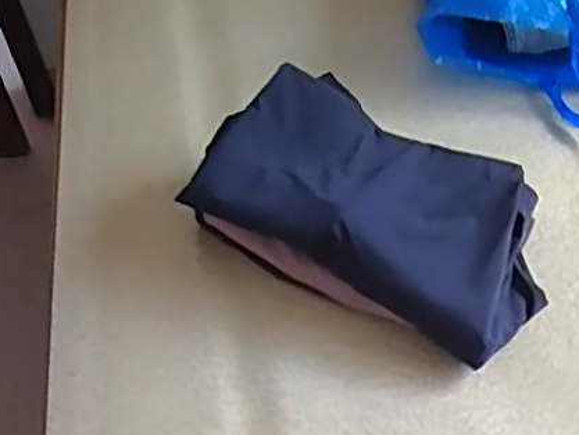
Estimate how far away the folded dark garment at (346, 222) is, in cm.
79.8
